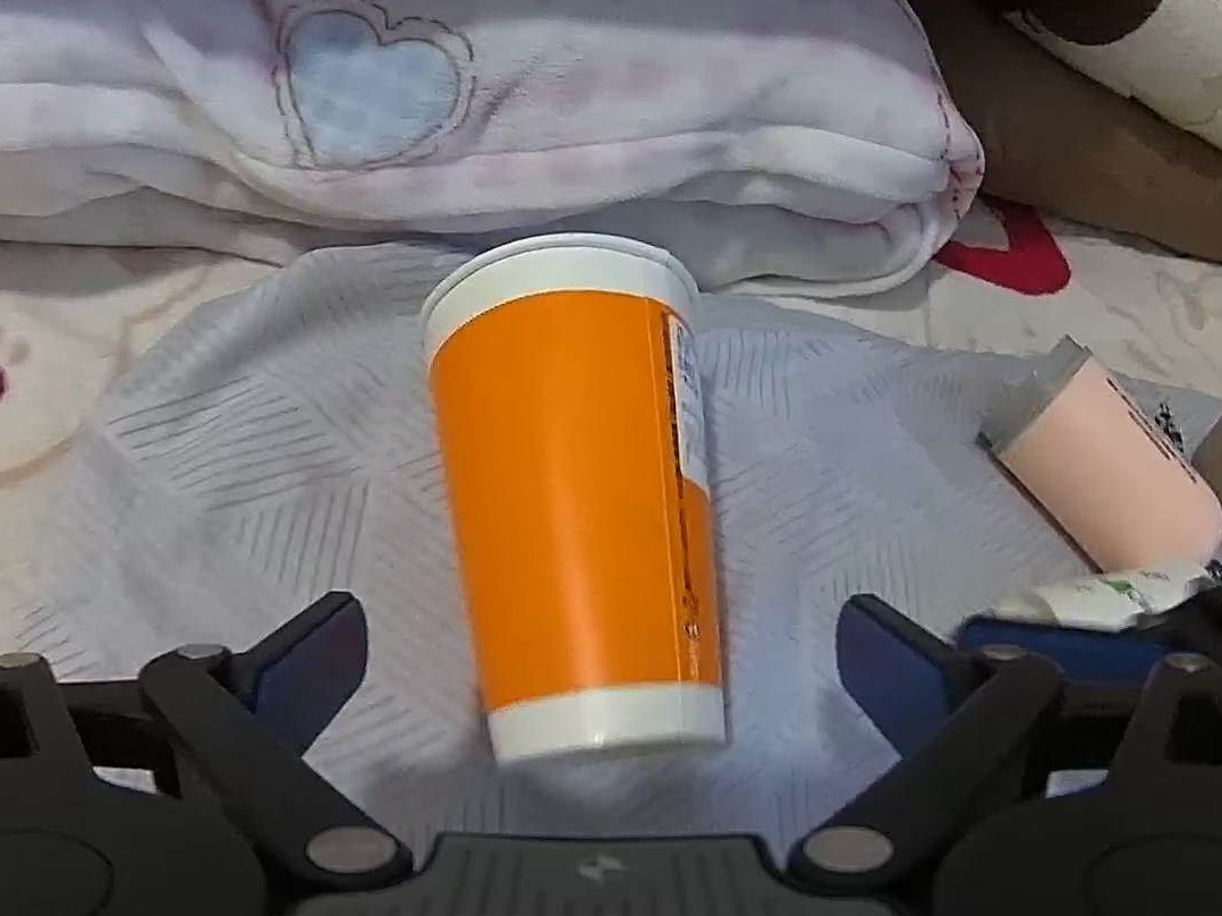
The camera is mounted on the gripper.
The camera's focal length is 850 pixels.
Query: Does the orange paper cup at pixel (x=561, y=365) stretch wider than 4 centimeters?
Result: yes
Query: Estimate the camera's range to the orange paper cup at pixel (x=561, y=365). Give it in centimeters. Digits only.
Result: 22
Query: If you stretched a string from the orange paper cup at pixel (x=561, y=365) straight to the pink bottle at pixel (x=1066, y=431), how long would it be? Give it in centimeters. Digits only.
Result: 21
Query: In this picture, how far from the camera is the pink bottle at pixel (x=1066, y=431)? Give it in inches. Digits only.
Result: 12
